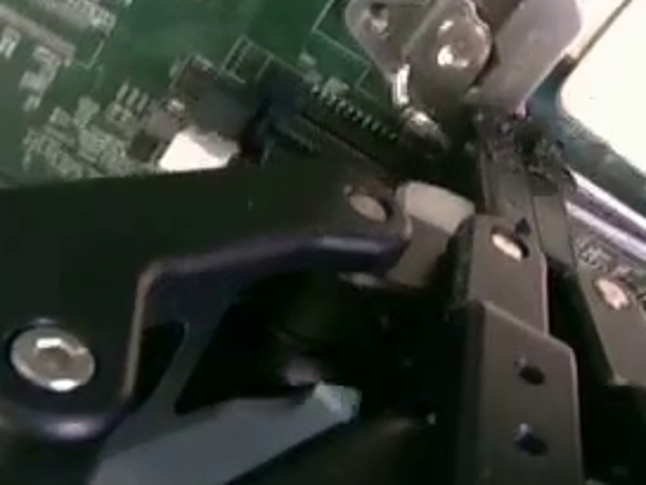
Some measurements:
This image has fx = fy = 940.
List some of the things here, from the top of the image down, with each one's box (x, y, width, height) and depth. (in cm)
- silver screw: [435, 17, 57, 54], 14.1 cm
- silver screw: [348, 189, 42, 33], 11.2 cm
- silver screw: [9, 326, 88, 67], 7.0 cm

